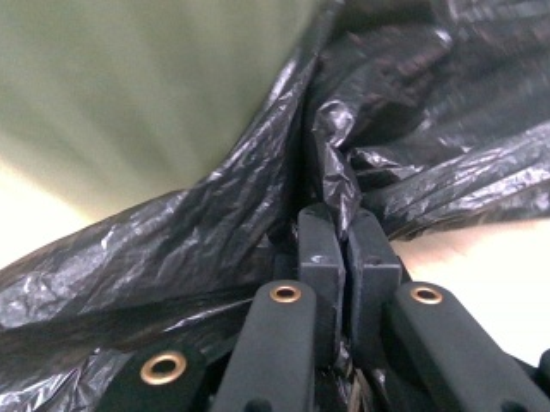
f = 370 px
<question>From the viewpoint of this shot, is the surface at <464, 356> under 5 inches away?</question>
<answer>Yes.</answer>
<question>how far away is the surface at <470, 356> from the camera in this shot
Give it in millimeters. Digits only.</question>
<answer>53</answer>
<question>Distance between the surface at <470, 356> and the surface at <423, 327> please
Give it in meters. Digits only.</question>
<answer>0.008</answer>
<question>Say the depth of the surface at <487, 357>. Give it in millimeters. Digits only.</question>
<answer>52</answer>
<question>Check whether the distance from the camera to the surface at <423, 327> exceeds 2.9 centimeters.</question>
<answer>Yes.</answer>
